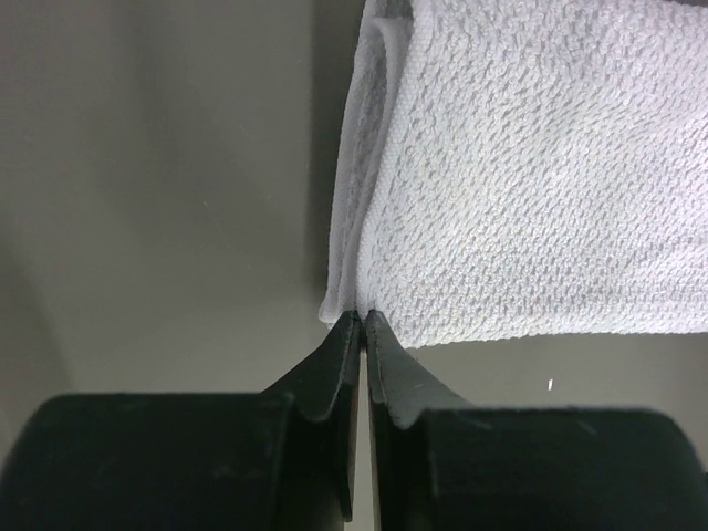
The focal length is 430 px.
What's the depth of the surface at (570, 455) in this frame? Roughly is fine.
Answer: 3cm
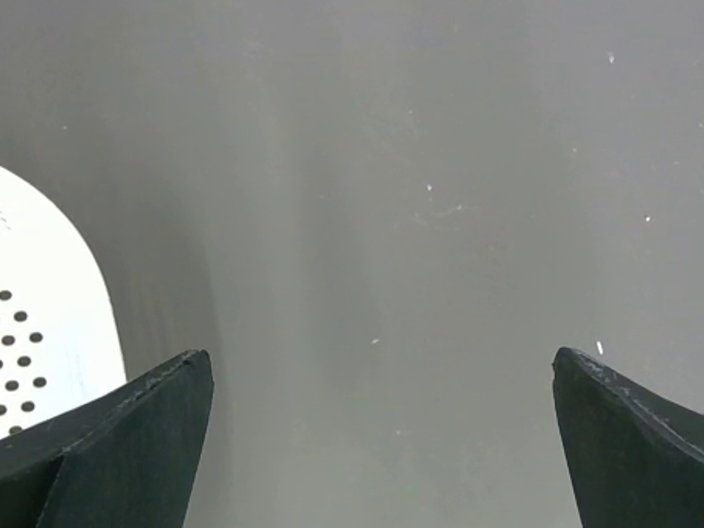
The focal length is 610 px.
What's the depth of the surface at (190, 511) in this frame? Roughly is fine.
Answer: 30cm
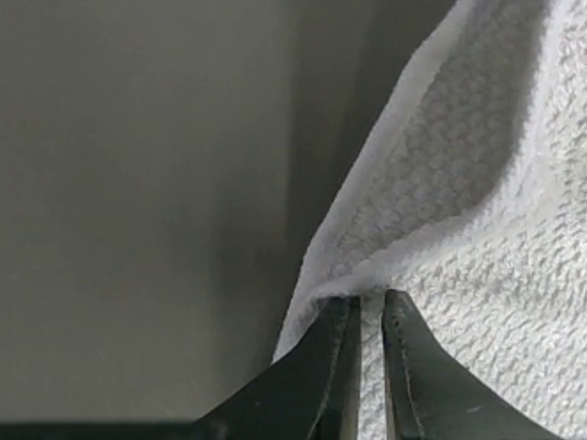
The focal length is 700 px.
What's the depth of the surface at (149, 267) in this frame? Roughly is fine.
Answer: 14cm
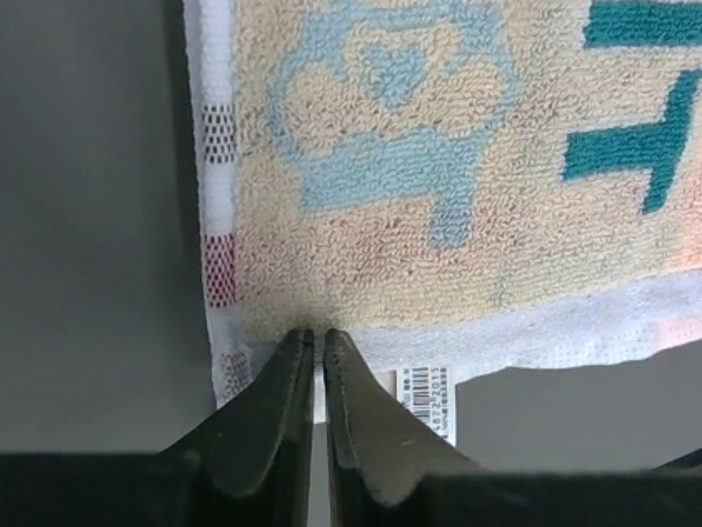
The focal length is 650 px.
What's the depth of the surface at (289, 232) in this frame? Roughly is fine.
Answer: 14cm
